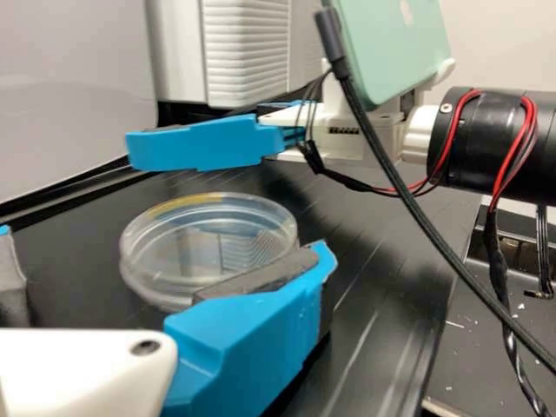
Depth check: is pixel (x=186, y=188) in front of pixel (x=526, y=105) from the camera's point of view? Reply YES or NO.
=> NO.
Which one is deeper in the image, pixel (x=265, y=122) or pixel (x=494, y=331)?
=> Pixel (x=494, y=331).
From the camera, how far is pixel (x=553, y=305)?
=> 17.8 in.
Quick check: how far is pixel (x=186, y=188) from pixel (x=515, y=161)?
=> 9.4 in.
